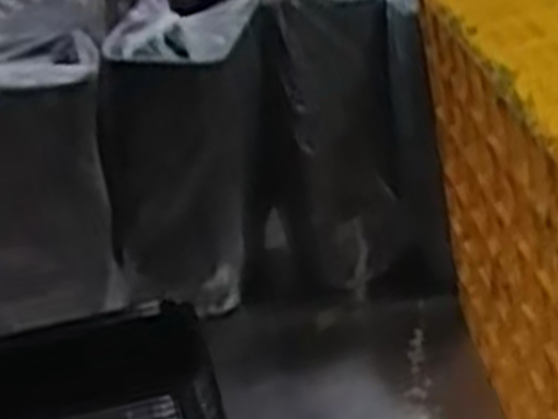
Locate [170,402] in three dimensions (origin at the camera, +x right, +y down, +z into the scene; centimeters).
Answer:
(-6.3, 11.2, 74.5)

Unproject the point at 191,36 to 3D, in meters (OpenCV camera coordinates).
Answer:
(-0.089, -0.177, 1.319)

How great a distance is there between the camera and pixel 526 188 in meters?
0.860

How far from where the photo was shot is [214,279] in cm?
132.7

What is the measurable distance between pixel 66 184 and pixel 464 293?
0.417m

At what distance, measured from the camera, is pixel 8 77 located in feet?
3.981

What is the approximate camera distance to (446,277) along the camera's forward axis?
1457mm

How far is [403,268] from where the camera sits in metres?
1.439

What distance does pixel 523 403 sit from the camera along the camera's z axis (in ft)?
3.517

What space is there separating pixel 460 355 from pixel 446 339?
0.076 ft

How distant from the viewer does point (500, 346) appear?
114.1 centimetres

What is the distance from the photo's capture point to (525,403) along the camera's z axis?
3.493 ft

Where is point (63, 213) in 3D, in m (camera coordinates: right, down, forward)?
(-0.194, 0.004, 1.170)

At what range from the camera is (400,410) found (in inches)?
43.90

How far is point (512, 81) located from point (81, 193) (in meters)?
0.443
